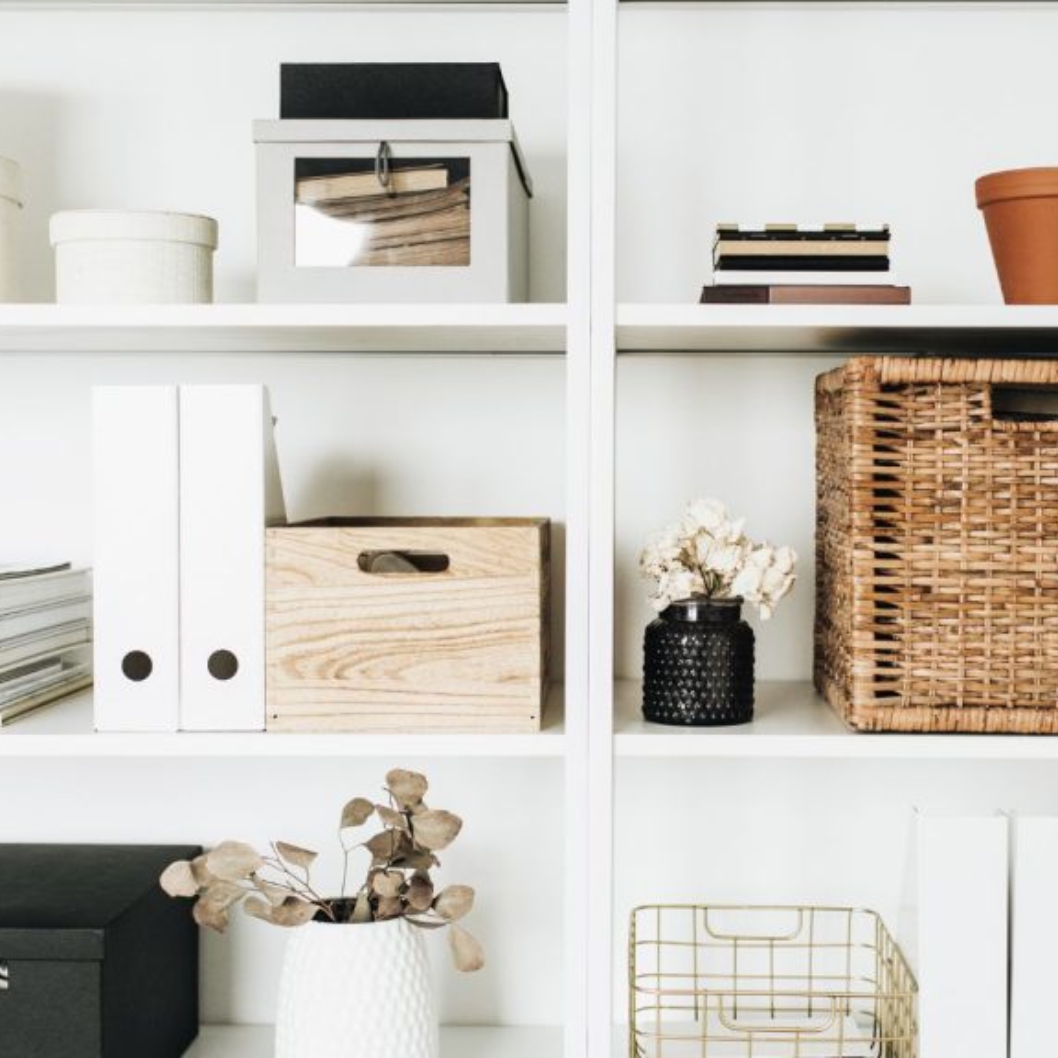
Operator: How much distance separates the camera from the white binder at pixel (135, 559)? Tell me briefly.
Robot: I'd estimate 1.56 m.
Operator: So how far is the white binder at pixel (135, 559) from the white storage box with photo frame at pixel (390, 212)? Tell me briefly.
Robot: Best guess: 0.39 m.
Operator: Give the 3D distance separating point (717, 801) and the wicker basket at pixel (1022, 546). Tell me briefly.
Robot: Looks like 0.52 m.
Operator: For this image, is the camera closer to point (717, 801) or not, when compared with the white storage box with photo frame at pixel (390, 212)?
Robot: No.
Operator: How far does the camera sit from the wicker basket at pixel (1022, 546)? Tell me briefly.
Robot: The depth is 1.55 m.
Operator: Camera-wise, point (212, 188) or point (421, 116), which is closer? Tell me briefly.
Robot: Going with point (421, 116).
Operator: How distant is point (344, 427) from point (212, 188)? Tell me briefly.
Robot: Straight line: 0.30 m.
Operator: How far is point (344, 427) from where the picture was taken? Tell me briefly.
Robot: It's roughly 1.90 m from the lens.
